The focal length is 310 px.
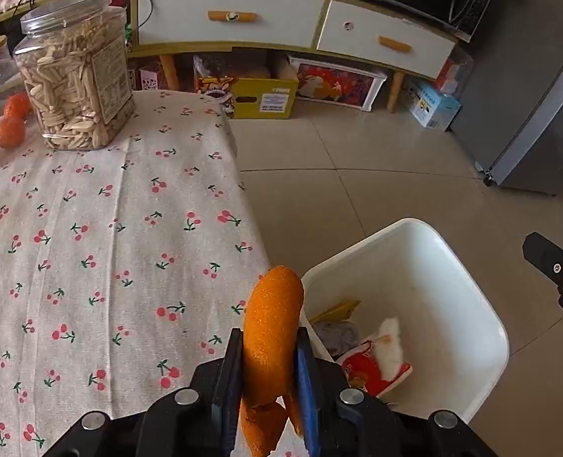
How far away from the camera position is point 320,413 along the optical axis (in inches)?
2.66

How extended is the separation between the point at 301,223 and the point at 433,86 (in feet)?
2.826

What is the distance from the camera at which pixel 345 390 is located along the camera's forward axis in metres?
0.074

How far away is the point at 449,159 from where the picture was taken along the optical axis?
1002 millimetres

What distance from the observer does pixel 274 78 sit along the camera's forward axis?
94.9cm

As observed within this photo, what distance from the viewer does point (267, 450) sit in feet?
0.310

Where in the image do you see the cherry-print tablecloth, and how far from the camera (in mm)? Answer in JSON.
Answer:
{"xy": [76, 258], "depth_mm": 192}

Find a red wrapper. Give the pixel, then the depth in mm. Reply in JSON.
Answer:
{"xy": [375, 373], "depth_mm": 407}

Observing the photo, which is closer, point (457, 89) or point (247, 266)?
point (247, 266)

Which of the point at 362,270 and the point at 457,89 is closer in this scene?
the point at 362,270

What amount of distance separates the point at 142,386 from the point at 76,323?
0.064 meters

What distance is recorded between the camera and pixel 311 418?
0.067m

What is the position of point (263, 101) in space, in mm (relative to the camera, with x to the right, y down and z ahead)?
(-49, -361, 817)

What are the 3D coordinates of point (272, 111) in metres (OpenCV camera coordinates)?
(-0.025, -0.343, 0.853)

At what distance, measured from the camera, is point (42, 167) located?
0.234 meters

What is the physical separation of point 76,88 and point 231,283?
224mm

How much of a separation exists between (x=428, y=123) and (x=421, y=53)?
31.8cm

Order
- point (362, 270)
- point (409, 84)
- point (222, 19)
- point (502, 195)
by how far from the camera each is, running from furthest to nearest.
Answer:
point (409, 84), point (502, 195), point (222, 19), point (362, 270)

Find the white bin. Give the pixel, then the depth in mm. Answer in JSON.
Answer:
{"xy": [450, 273], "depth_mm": 347}

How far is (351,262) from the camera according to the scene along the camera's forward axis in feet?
1.055
